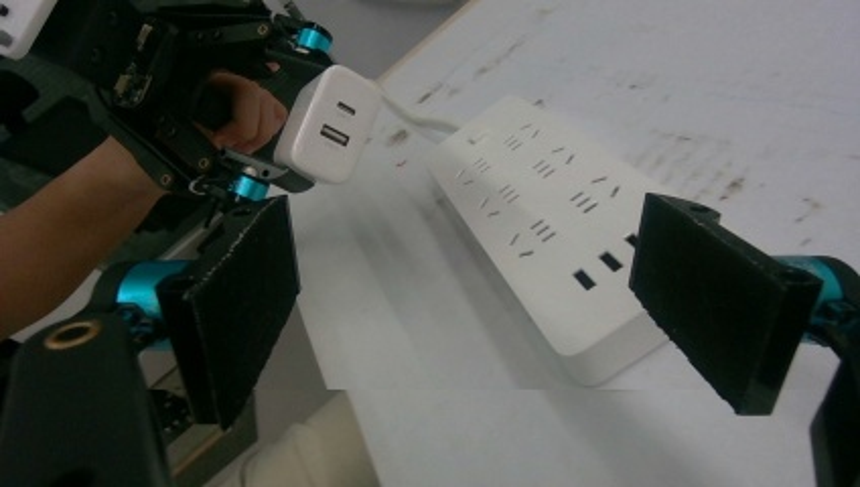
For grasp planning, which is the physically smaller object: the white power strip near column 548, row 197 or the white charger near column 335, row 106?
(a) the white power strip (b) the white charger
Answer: b
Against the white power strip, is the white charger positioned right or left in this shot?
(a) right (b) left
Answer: b
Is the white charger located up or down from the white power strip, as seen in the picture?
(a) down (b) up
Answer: b
